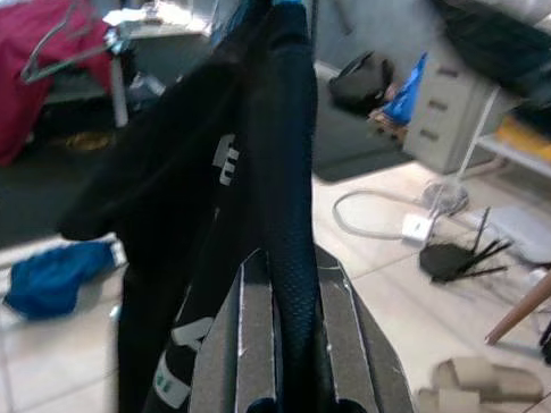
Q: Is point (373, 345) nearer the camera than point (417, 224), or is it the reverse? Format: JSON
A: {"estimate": "point (373, 345)"}
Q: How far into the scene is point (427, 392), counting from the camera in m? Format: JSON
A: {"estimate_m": 1.160}
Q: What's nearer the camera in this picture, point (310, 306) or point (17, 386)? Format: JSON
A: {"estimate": "point (310, 306)"}
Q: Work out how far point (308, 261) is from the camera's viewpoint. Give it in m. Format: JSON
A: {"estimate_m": 0.083}
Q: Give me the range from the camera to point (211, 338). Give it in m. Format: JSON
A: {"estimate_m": 0.074}
